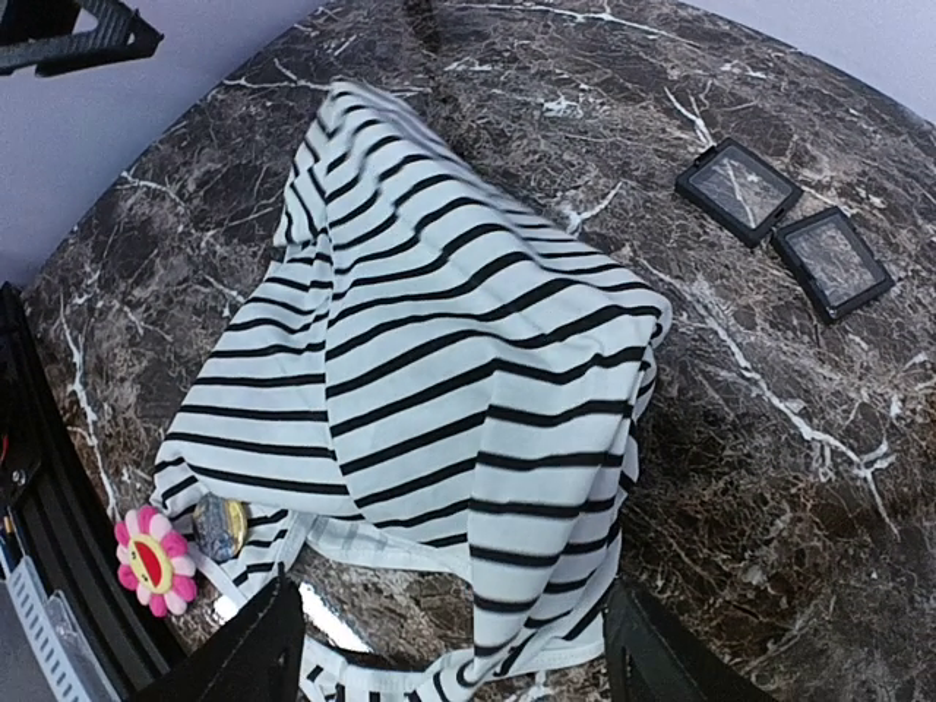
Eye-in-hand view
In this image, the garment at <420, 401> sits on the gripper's left.
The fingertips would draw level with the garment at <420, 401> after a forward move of 123 millimeters.
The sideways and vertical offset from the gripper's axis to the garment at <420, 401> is 16 millimeters to the left and 25 millimeters down.
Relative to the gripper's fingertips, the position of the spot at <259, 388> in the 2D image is higher.
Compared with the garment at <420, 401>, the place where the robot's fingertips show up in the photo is lower.
